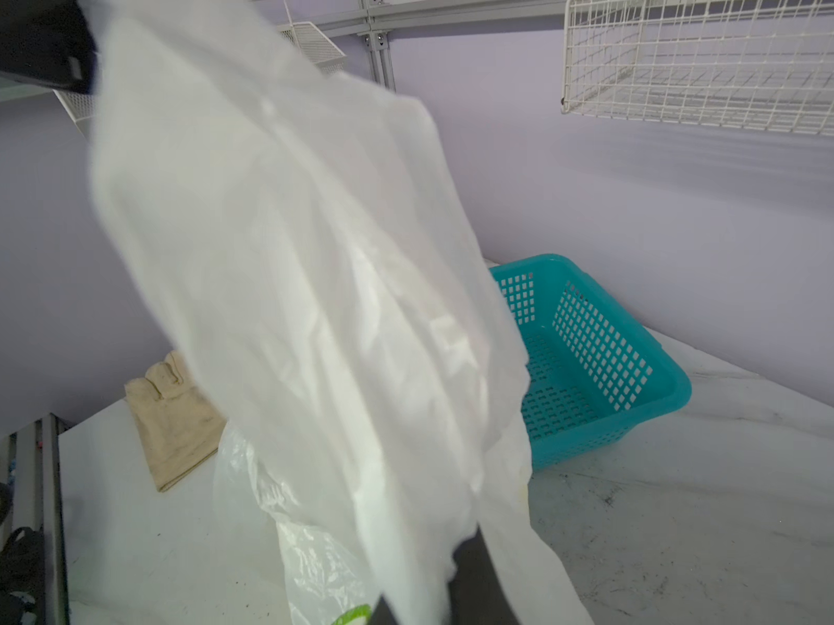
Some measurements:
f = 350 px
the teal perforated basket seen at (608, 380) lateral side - right
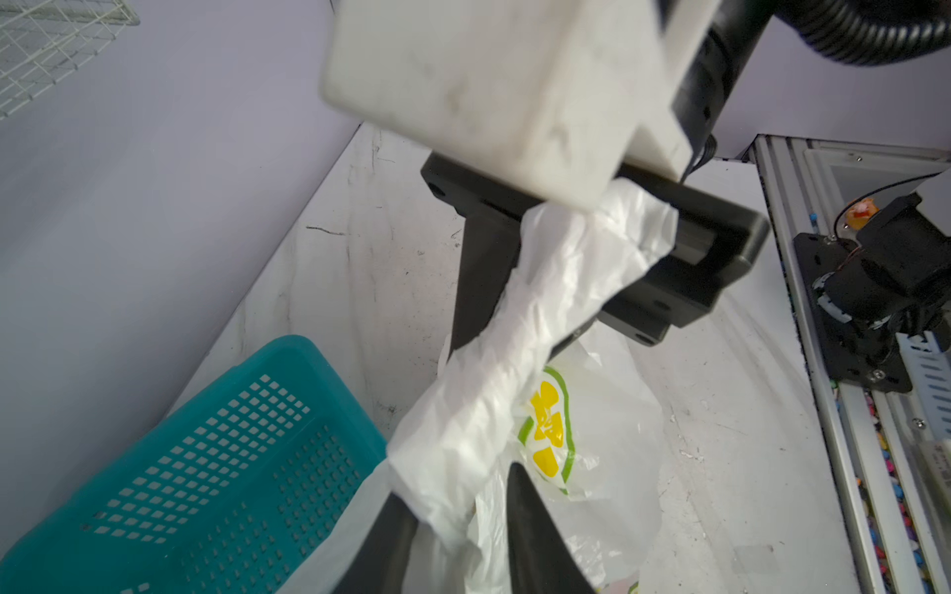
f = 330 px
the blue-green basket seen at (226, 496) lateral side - left
